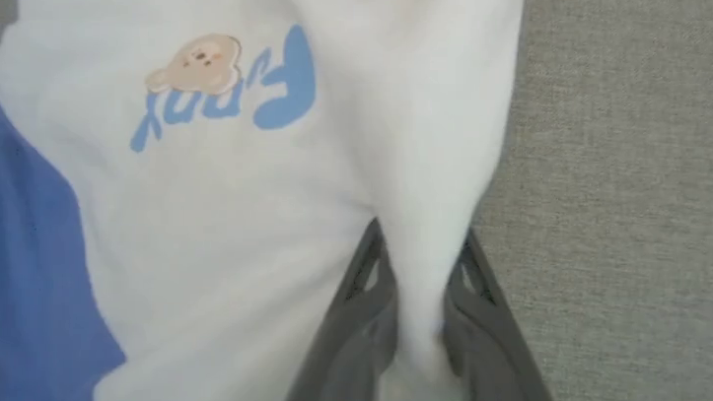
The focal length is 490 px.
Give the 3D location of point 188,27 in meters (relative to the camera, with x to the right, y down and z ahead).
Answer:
(-0.044, -0.046, 0.131)

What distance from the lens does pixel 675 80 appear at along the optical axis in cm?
14.5

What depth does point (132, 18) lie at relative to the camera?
0.437ft

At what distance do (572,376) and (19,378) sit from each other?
146mm

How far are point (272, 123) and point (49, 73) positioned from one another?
69mm

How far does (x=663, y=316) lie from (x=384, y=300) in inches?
4.05

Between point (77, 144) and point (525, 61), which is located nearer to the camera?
point (77, 144)

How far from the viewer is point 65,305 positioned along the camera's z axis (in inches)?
4.90

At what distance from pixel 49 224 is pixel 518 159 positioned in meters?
0.132

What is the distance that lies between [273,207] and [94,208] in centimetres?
5.1

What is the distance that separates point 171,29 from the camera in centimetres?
13.1

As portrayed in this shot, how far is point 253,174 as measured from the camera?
0.109m

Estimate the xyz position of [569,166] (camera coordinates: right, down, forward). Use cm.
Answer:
(6.6, -1.1, 14.5)

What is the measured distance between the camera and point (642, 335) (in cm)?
13.5

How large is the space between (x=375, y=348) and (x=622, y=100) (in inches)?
4.83

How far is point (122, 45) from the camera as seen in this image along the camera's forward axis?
0.132 m

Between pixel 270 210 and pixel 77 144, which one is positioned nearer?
pixel 270 210

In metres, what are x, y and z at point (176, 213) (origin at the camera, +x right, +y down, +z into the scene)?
(-0.041, 0.003, 0.115)

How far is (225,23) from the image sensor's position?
0.128 m

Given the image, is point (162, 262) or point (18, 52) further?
point (18, 52)

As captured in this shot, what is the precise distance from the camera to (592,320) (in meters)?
0.137

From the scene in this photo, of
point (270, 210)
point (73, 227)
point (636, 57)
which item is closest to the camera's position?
point (270, 210)

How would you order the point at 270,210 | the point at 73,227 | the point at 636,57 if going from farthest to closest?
the point at 636,57, the point at 73,227, the point at 270,210
